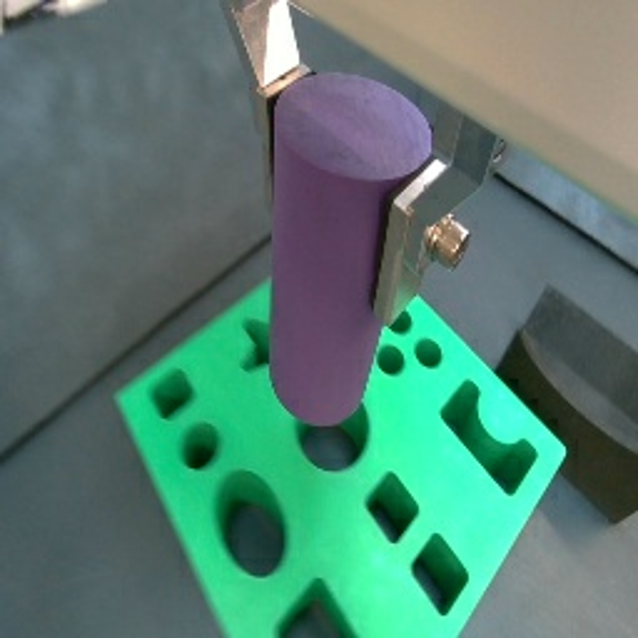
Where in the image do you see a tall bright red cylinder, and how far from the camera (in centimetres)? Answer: No tall bright red cylinder in view.
Need depth of the spot at (x=195, y=180) from the camera. Use centimetres. Leave out the unit. Answer: 37
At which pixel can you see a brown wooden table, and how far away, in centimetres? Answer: Not in this picture.
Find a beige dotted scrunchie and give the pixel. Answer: Not in view.
Camera distance of the green block near (x=238, y=437) in centimetres? Leave out the unit. Answer: 26
Find the cylinder. Give the pixel, then the depth in centimetres. Answer: (x=332, y=252), 12 centimeters
